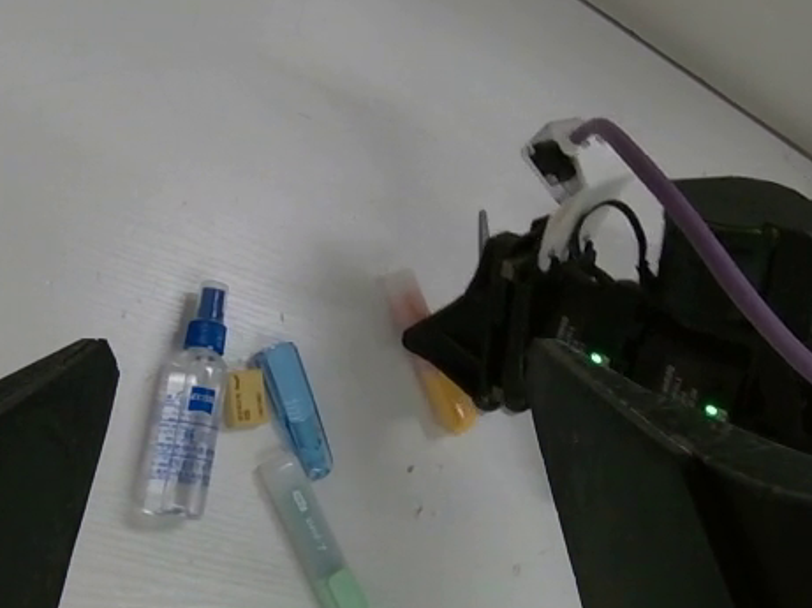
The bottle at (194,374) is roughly 3.6 cm across.
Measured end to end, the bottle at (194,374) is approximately 12.9 cm.
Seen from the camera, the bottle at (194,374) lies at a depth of 37.2 cm.
